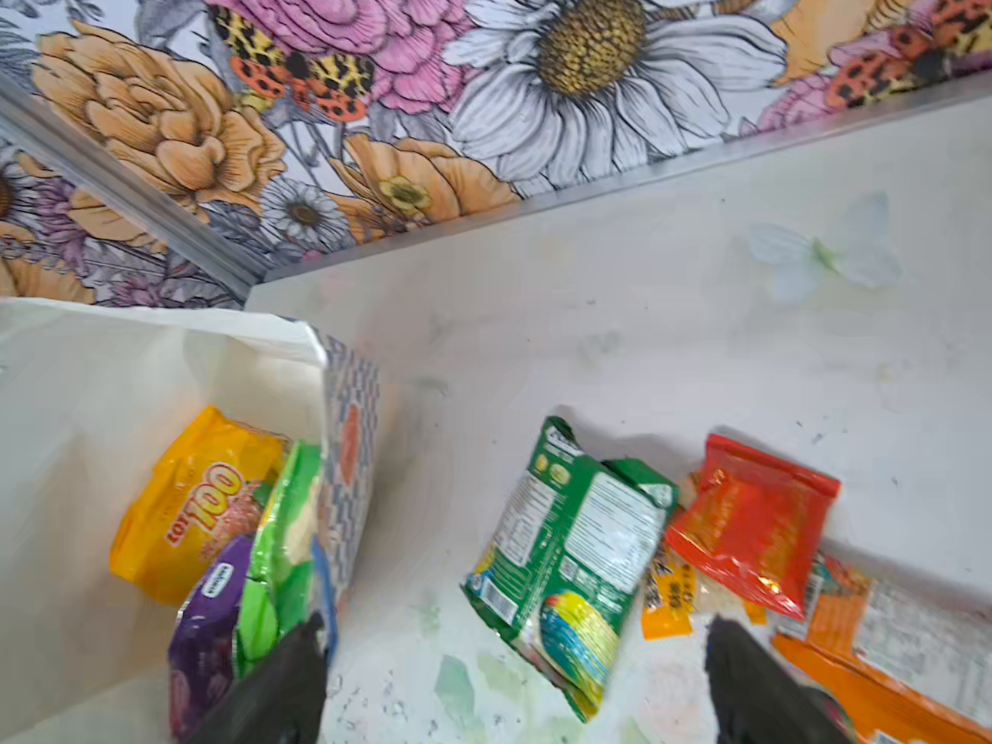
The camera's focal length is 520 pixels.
If the arms must not cross, with one working from the image's left and the other from its right, which object goes to the left arm, the large green packet located at [551, 586] or the yellow-orange packet located at [196, 506]?
The yellow-orange packet.

If a hand at the photo's centre retreats from the purple packet located at [201, 672], does it go left or right?
Right.

Suppose someone mistakenly exchanged the positions of the yellow-orange packet located at [196, 506] and the large green packet located at [551, 586]. Would the large green packet located at [551, 586] end up on the left or right of the yellow-orange packet located at [196, 506] from this camera's view?
Left.

